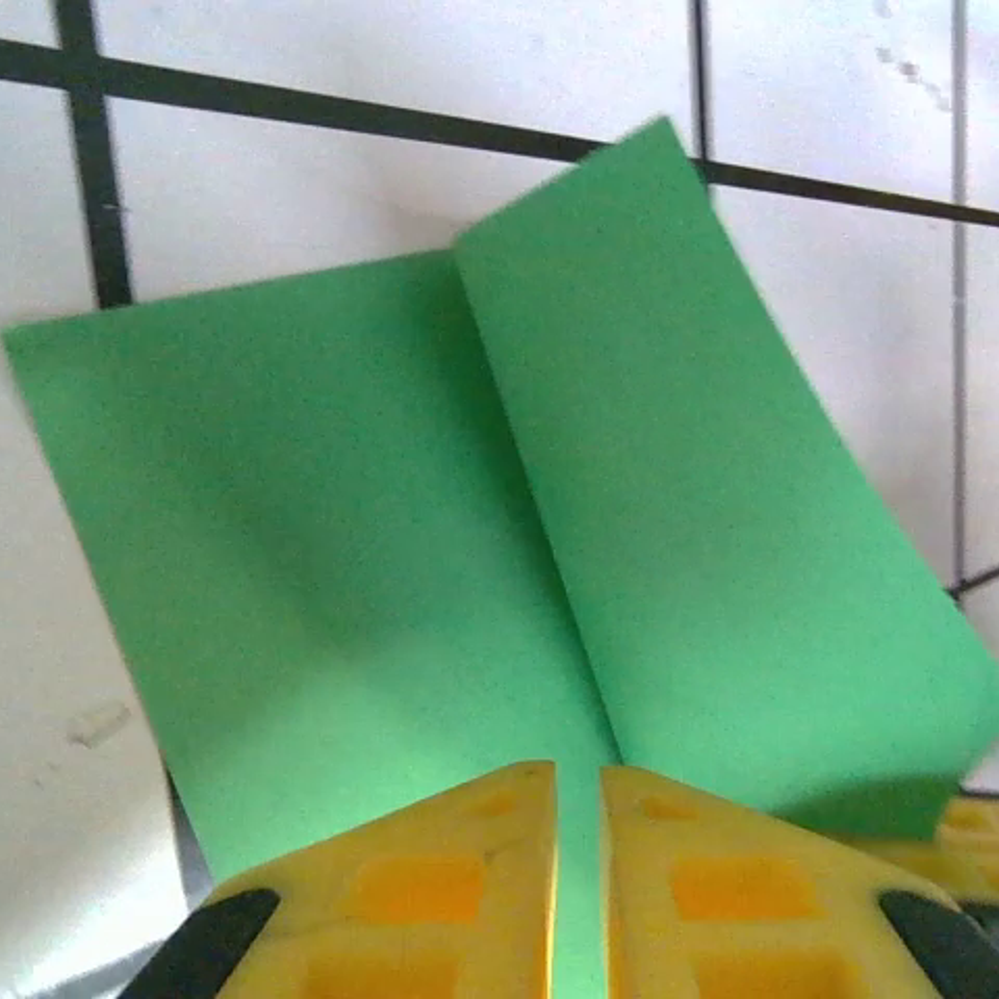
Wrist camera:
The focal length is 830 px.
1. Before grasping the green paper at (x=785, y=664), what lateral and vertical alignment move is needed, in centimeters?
3 centimetres right and 0 centimetres up
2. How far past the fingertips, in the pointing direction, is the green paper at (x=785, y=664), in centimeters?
~2 centimetres
